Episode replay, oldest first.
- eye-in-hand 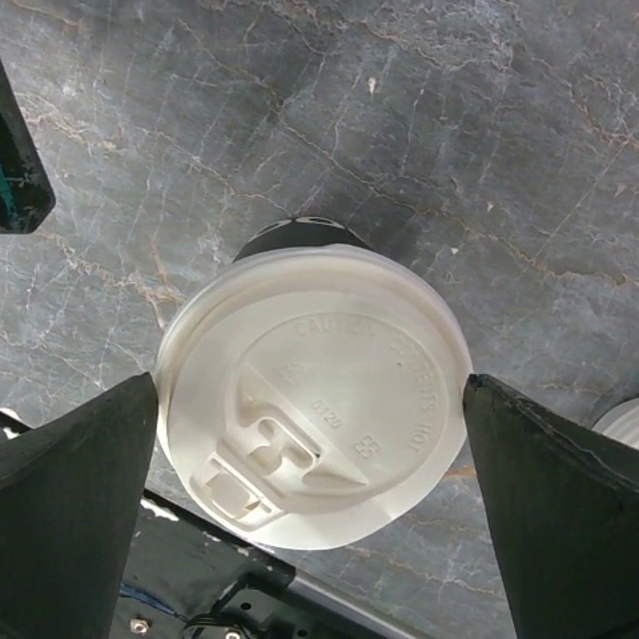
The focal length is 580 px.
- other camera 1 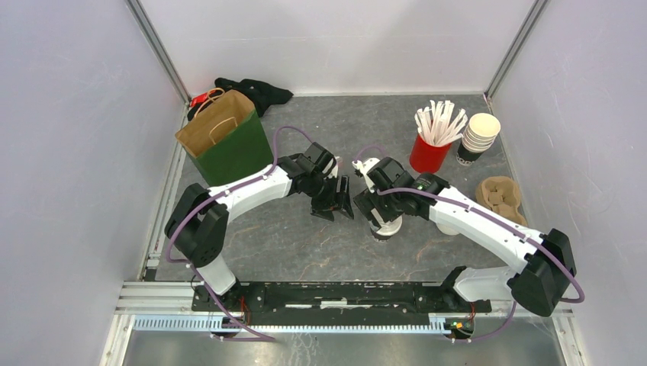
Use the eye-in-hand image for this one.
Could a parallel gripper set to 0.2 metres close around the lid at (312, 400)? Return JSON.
{"result": true}

